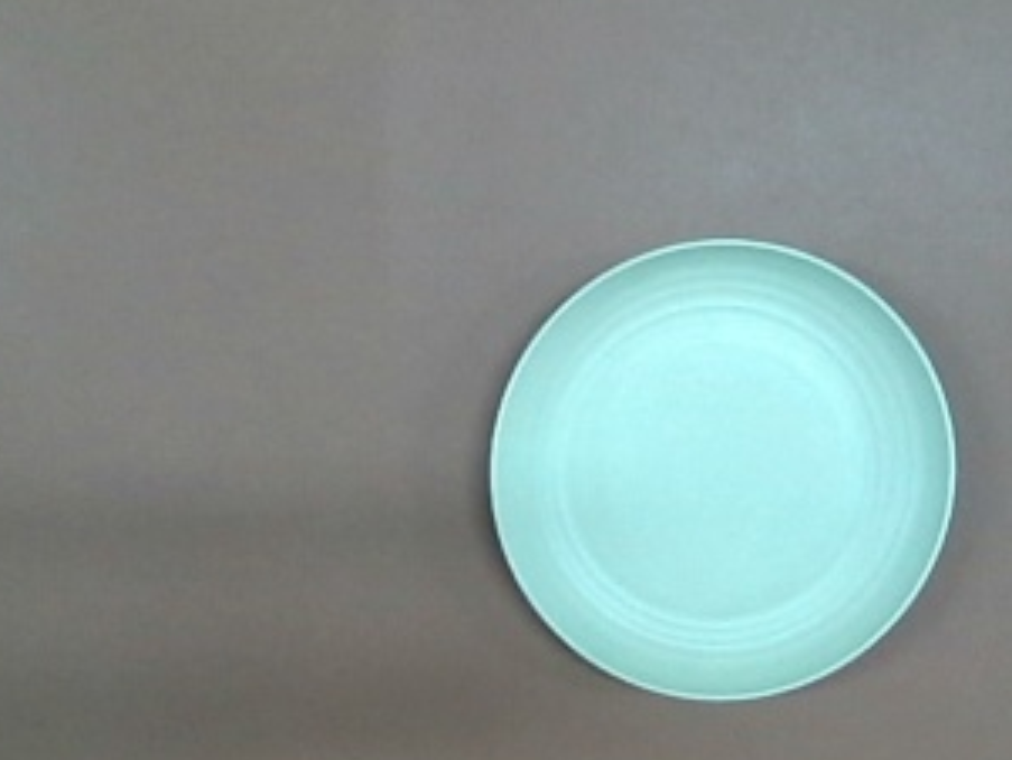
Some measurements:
Query: Estimate depth: the plate. Report lengths in cm. Digits only.
Result: 64.4
Query: What's the actual width across the plate in cm? Digits only.
Result: 22.5
